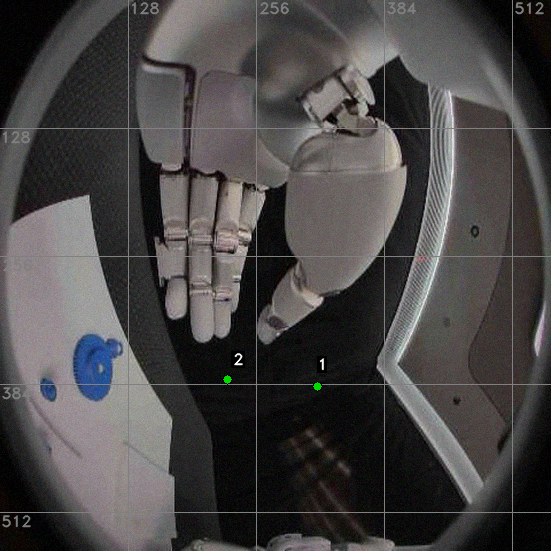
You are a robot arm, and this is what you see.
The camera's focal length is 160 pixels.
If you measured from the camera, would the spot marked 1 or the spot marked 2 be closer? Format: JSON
{"result": "spot marked 2"}
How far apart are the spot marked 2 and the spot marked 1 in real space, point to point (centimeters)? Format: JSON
{"result_cm": 77.7}
